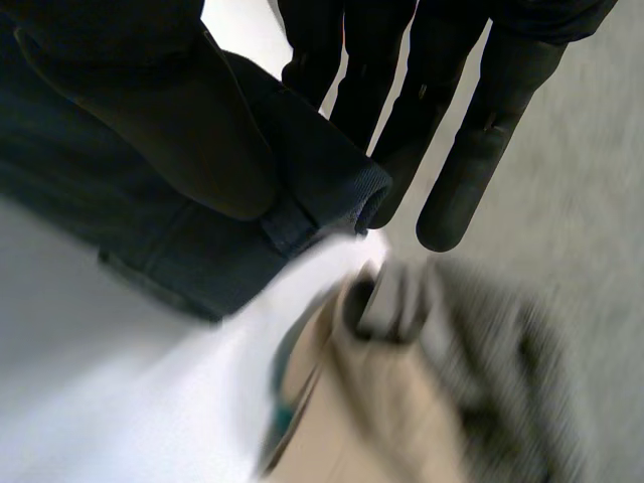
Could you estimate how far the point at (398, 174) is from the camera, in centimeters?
around 14.2 centimeters
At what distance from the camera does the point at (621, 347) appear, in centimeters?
around 58.7 centimeters
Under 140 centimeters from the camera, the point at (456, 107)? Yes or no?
yes
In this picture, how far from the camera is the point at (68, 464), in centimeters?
around 17.2 centimeters
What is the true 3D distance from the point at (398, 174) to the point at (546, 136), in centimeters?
around 51.8 centimeters
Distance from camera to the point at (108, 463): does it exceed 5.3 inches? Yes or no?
yes
